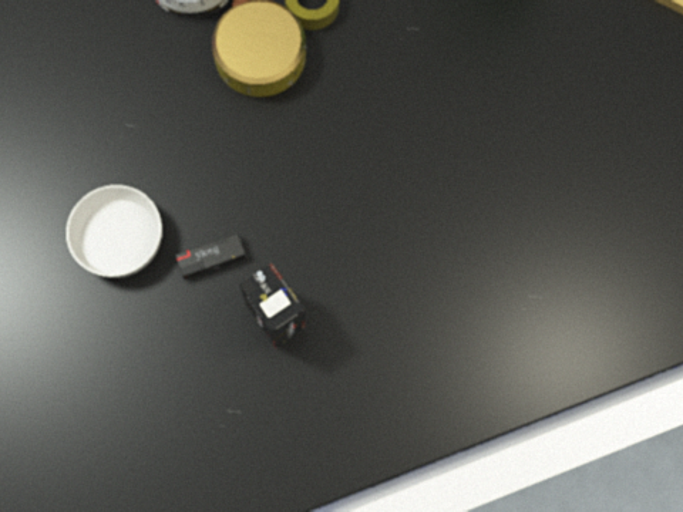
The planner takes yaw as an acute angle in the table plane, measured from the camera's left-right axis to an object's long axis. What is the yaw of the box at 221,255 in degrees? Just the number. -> 21
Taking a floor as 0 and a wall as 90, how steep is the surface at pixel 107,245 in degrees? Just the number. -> 0
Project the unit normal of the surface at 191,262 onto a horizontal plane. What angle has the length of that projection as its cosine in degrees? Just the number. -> 90
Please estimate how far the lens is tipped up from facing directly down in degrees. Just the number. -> 15
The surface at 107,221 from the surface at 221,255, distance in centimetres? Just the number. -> 10.9
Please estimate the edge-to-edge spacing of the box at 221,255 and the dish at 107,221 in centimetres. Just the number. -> 1.6
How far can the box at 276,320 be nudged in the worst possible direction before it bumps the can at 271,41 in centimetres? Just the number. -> 18.0
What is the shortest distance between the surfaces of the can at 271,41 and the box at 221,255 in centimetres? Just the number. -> 13.6
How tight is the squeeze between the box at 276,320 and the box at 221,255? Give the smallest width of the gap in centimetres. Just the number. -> 3.5
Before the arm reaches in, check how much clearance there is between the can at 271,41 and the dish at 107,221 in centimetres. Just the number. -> 13.4
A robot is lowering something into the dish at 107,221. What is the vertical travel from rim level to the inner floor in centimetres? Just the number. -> 2.1
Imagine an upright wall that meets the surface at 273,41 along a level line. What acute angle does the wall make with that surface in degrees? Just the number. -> 90
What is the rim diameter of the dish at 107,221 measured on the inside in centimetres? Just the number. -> 7.9
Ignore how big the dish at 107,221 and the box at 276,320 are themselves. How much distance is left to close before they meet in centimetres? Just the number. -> 8.8
